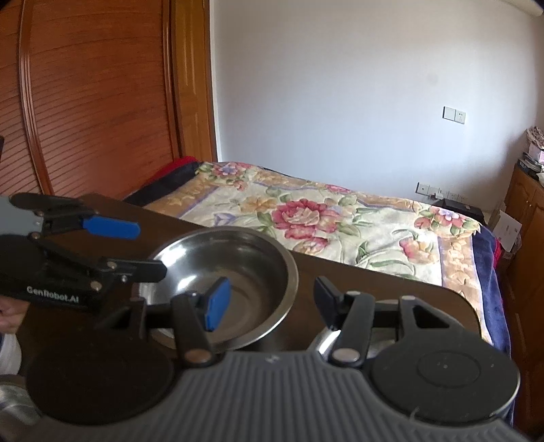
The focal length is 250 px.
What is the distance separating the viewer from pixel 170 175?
1.08 m

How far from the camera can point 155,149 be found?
1.04 meters

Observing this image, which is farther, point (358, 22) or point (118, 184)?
point (358, 22)

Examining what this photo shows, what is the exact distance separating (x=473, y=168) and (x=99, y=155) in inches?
82.23

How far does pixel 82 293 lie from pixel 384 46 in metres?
1.78

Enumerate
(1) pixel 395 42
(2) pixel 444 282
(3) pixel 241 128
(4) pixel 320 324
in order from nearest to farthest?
(4) pixel 320 324 → (2) pixel 444 282 → (1) pixel 395 42 → (3) pixel 241 128

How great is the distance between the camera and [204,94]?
179.2cm

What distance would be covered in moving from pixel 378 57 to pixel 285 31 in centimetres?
68.3

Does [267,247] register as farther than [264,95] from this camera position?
No

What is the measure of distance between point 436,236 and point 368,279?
797 mm

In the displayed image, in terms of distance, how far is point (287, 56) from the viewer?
59.45 inches

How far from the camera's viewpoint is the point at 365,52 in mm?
1272

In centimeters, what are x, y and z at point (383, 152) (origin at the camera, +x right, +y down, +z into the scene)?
(73.3, -49.3, 157.9)

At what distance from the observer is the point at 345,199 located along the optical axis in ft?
3.53

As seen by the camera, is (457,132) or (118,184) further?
(457,132)

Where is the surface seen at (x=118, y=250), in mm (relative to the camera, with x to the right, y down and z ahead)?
(-196, 33, 267)

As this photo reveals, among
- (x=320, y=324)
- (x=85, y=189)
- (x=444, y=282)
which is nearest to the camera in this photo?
(x=320, y=324)

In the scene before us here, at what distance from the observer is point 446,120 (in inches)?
49.11

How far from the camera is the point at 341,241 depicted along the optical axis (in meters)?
0.85

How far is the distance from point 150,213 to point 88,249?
10.9cm

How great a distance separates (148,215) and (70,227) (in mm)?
166

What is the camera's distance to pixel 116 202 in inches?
14.62

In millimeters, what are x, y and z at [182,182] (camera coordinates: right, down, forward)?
(-431, -190, 1091)
